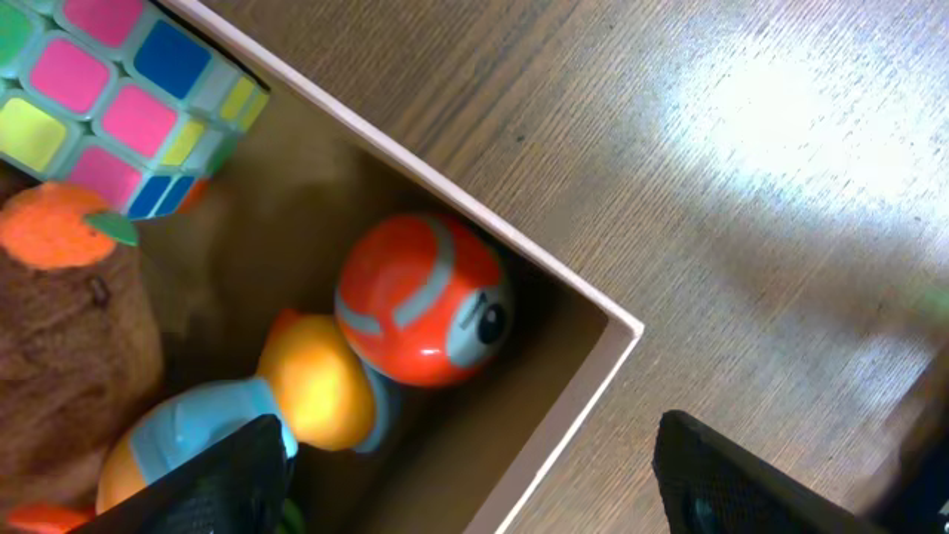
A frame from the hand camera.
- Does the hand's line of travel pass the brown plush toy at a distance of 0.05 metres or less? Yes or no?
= no
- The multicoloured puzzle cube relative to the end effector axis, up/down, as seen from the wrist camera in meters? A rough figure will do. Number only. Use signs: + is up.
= 0.06
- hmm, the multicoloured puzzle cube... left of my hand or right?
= left
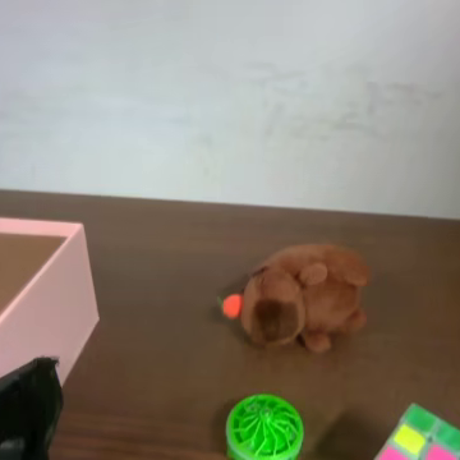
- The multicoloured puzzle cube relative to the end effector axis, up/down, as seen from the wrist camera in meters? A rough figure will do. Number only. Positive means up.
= -0.14
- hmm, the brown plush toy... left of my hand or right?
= right
